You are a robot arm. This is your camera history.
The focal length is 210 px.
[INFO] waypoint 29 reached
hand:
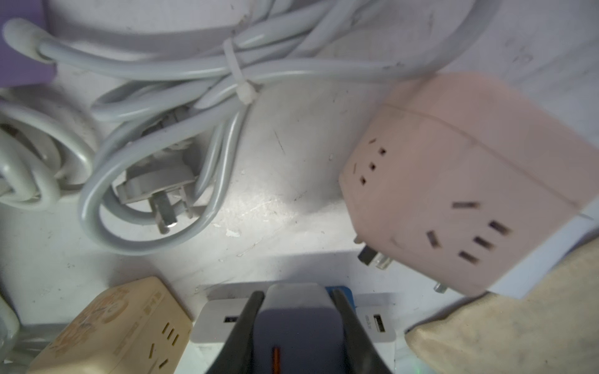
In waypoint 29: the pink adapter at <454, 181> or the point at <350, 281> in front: pink adapter at <454, 181>
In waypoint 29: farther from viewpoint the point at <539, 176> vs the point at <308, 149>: point at <308, 149>
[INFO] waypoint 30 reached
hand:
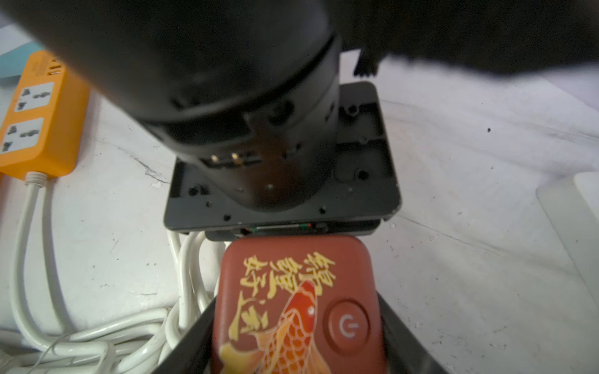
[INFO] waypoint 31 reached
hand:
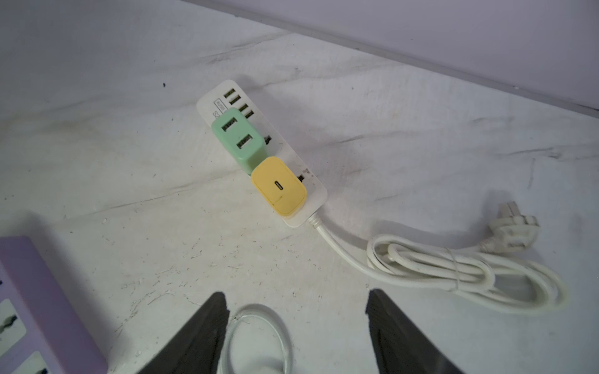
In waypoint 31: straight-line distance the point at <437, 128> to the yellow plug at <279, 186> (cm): 21.4
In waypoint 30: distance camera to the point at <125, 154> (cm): 22.9
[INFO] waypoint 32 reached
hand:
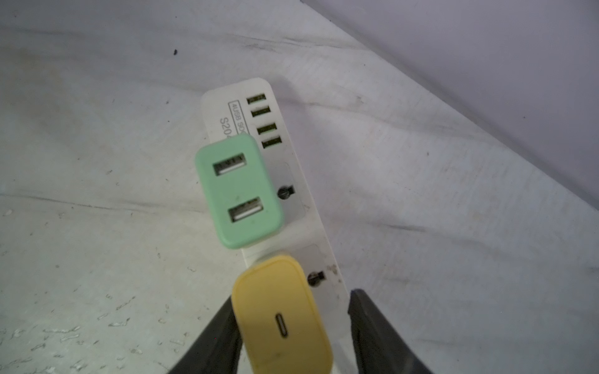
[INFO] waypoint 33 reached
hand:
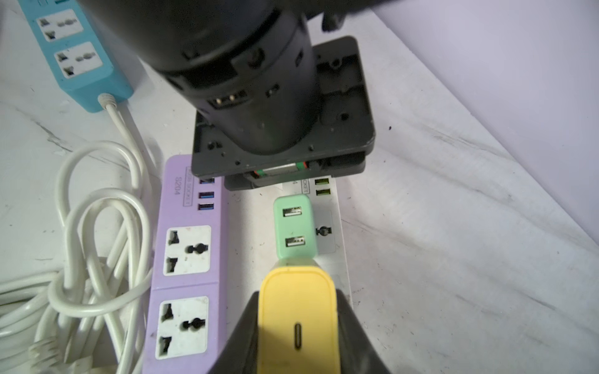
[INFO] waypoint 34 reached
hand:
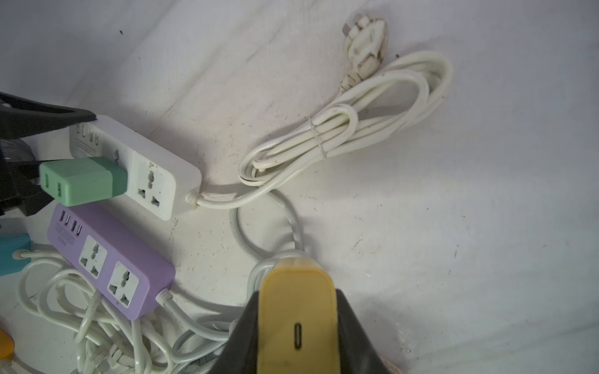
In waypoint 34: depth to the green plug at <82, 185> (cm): 17.7
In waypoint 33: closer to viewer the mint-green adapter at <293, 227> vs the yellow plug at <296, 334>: yellow plug
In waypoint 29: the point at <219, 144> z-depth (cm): 11.3
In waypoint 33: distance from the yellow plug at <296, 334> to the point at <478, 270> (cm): 24.8
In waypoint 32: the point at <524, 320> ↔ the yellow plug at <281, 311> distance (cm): 19.7
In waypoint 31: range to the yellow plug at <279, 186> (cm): 16.0
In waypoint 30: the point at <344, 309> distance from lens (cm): 6.8
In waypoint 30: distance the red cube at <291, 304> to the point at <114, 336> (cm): 18.2
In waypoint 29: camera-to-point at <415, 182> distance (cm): 6.6
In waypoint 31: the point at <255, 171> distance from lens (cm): 16.1
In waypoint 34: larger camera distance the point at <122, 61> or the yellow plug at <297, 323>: point at <122, 61>
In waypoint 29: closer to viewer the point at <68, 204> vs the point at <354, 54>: point at <354, 54>
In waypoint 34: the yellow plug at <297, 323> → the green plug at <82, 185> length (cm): 21.4
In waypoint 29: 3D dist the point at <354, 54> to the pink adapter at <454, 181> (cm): 6.8
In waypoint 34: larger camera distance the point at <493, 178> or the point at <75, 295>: point at <75, 295>
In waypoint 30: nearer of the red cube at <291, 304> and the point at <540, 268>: red cube at <291, 304>
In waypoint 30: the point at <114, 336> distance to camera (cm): 16.2
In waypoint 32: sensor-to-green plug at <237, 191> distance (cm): 8.2
